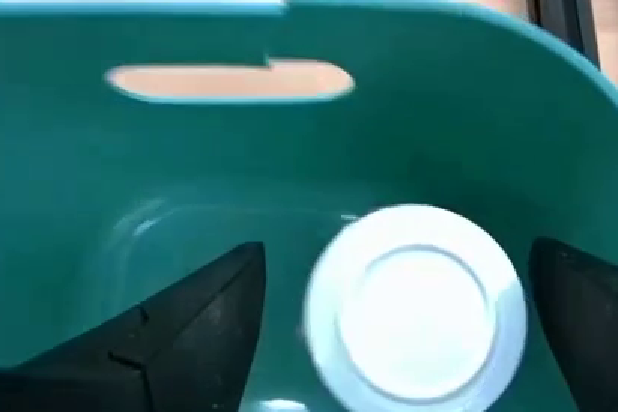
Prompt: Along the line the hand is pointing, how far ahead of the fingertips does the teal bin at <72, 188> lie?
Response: 60 mm

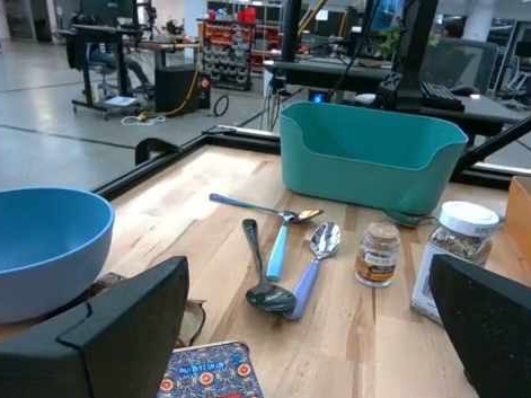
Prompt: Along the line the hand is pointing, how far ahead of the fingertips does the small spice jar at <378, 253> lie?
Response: 224 mm

